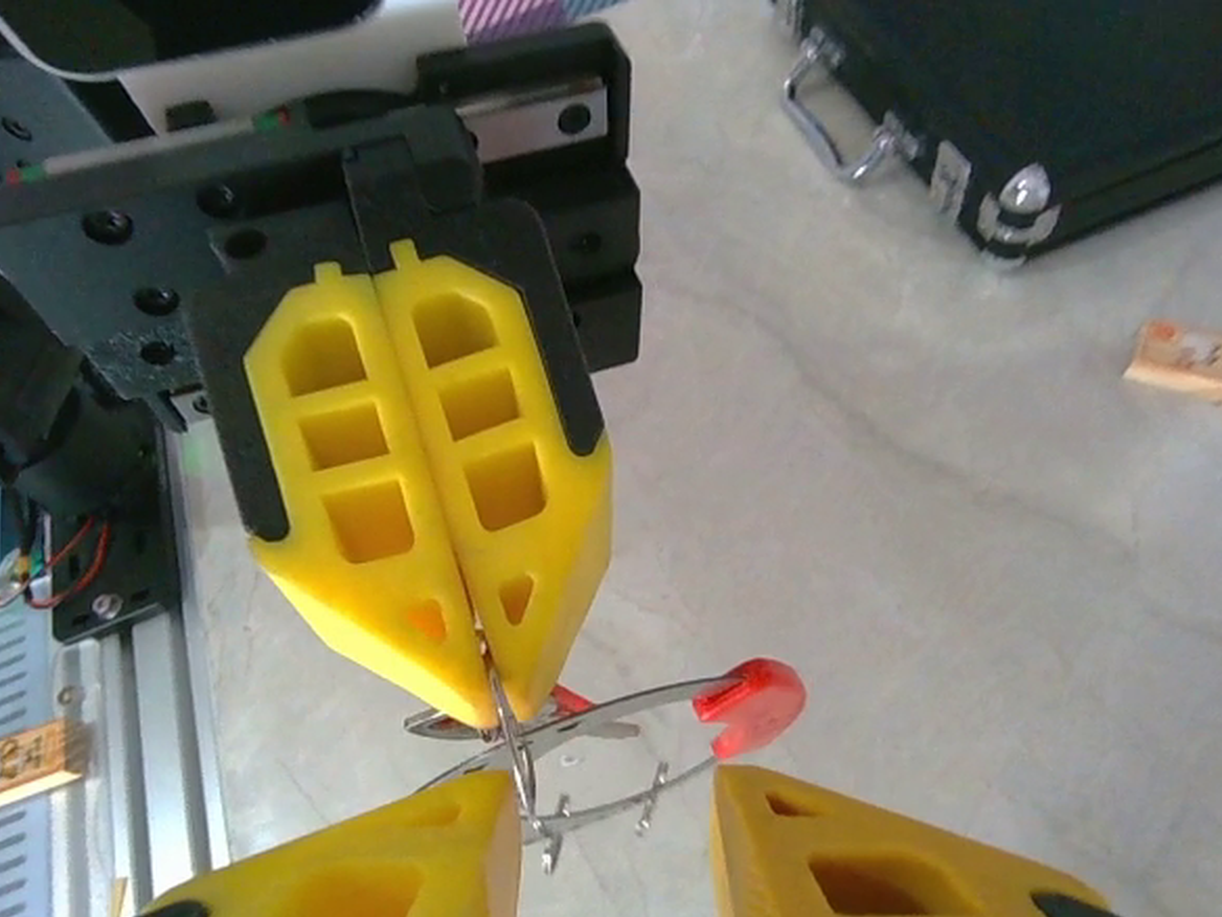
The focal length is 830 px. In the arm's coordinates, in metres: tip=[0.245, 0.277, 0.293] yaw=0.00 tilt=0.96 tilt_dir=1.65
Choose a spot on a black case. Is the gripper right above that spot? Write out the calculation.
Black case: at (1049, 120)
Going straight down, the gripper lands at: (690, 914)
Gap right in the picture ≈ 0.201 m
Gap up in the picture ≈ 0.351 m
Picture right, in the arm's axes = (cos(yaw), sin(yaw)) = (cos(0.00), sin(0.00)) = (1.000, 0.000)
Picture up, in the arm's axes = (-sin(yaw), cos(yaw)) = (0.000, 1.000)
Move = gap right × picture right + gap up × picture up = 0.201 × (1.000, 0.000) + 0.351 × (0.000, 1.000) = (0.201, 0.351) m
Goal = tip + move = (0.245, 0.277) + (0.201, 0.351) = (0.446, 0.628) m
Length of the move = √(0.201² + 0.351²) = 0.404 m
Lined up (within 0.02 m)? 0.404 ≥ 0.02, so no
